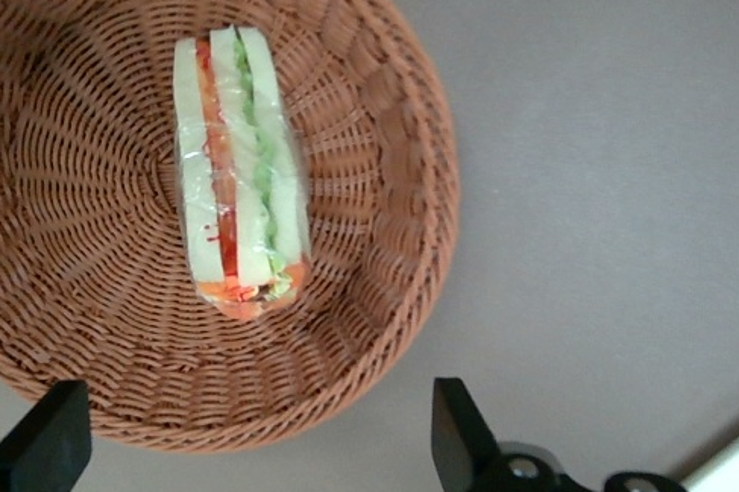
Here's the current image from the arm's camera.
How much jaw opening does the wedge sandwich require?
51 millimeters

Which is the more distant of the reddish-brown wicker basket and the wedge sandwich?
the reddish-brown wicker basket

